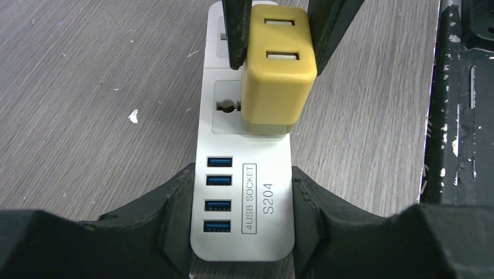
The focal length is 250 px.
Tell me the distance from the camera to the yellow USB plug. Approximately 3.5 inches.
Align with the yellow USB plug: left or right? Right.
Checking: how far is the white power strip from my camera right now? Approximately 4.5 inches.
